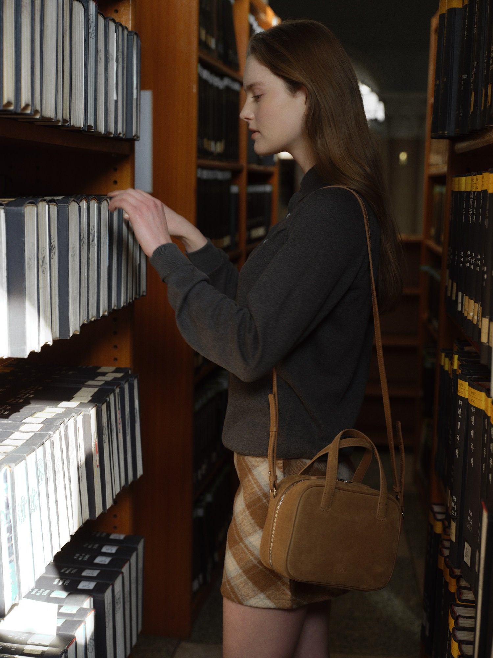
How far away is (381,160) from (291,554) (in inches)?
28.9

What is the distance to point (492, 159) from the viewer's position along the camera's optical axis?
173cm

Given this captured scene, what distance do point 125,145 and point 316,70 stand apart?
19.2 inches

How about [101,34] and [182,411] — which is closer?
[101,34]

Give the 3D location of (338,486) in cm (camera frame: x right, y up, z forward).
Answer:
(15, -26, 109)

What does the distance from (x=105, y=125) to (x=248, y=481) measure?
74cm

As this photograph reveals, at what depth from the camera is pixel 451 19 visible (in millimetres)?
1544

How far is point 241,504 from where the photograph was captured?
4.05 feet

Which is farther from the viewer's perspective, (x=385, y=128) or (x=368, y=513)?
(x=385, y=128)

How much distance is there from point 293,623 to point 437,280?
2.37 metres

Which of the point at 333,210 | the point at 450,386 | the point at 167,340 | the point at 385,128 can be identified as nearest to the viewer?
the point at 333,210

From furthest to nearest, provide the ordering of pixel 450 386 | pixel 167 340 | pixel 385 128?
pixel 385 128 > pixel 167 340 > pixel 450 386

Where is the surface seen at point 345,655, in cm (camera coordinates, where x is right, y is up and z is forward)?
(32, -104, 210)

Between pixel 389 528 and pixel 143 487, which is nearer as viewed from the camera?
pixel 389 528

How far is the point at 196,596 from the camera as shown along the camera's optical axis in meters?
2.29

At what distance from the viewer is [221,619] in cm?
229

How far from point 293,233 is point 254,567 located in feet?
1.98

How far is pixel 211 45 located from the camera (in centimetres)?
238

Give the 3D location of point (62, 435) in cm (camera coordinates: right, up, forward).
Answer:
(-32, -18, 114)

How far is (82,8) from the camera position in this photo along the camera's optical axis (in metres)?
1.14

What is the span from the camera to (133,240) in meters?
1.43

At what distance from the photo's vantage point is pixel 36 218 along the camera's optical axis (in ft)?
3.30

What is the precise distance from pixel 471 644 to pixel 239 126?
7.21 feet
